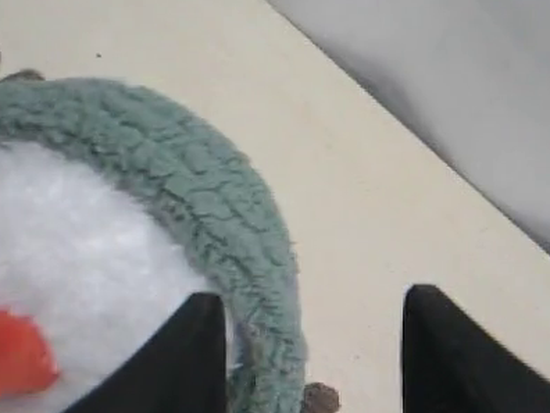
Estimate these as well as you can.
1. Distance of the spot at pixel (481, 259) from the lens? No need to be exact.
45 centimeters
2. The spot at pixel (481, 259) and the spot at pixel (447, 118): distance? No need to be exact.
9 centimeters
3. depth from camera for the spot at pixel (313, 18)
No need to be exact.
44 centimeters
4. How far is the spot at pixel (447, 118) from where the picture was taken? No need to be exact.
44 centimeters
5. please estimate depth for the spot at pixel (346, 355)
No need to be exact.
39 centimeters
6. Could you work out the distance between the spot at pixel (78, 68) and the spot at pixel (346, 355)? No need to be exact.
22 centimeters
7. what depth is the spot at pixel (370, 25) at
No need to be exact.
42 centimeters
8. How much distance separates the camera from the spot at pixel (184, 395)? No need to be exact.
8 centimeters
